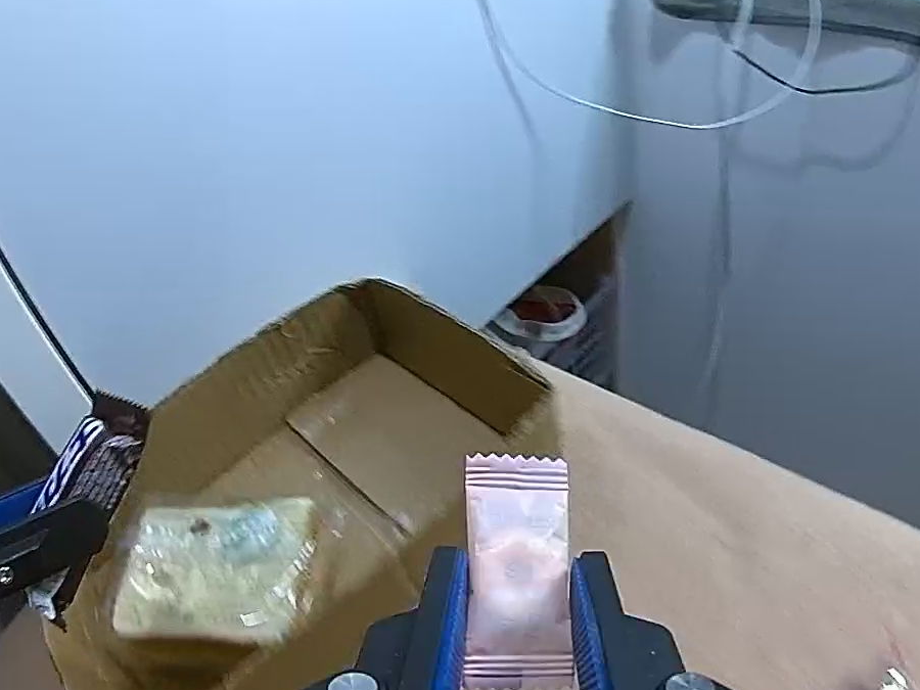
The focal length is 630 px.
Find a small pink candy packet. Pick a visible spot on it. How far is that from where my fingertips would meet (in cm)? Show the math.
Where the fingertips would meet: pixel (516, 584), depth ≈ 12.9 cm
Small pink candy packet: pixel (519, 642), depth ≈ 12.1 cm
Forward = object depth - fingertip depth = 12.1 - 12.9 = -0.8 cm
Right of the fingertips ≈ 0.1 cm
Down from the fingertips ≈ 1.0 cm
Total distance = √(forward² + right² + down²) = √((-0.8)² + 0.1² + 1.0²) = 1.3 cm
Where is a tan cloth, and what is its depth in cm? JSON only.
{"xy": [787, 587], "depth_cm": 26.3}
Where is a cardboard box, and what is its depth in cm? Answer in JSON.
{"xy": [361, 403], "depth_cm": 37.0}
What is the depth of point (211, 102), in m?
0.31
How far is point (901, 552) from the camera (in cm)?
26.4
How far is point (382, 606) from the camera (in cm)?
24.9
